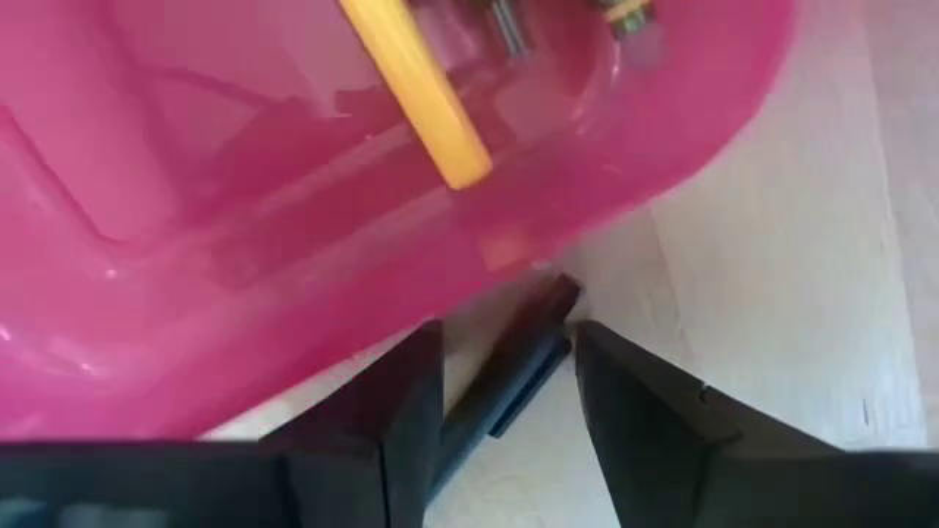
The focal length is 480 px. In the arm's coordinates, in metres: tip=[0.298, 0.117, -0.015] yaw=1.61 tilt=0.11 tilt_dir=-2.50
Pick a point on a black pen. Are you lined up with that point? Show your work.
Black pen: pixel (506, 368)
Spot straight below the gripper: (514, 346)
Gap right in the image ≈ -0.002 m
Gap up in the image ≈ -0.003 m
Image right, in the arm's axes = (cos(yaw), sin(yaw)) = (cos(1.61), sin(1.61)) = (-0.039, 0.999)
Image up, in the arm's axes = (-sin(yaw), cos(yaw)) = (-0.999, -0.039)
Move = gap right × image right + gap up × image up = -0.002 × (-0.039, 0.999) + (-0.003) × (-0.999, -0.039) = (0.003, -0.002) m
New position = tip + move = (0.298, 0.117) + (0.003, -0.002) = (0.301, 0.115) m
Distance to move = √(0.003² + (-0.002)²) = 0.004 m
Lined up (within 0.02 m)? 0.004 < 0.02, so yes
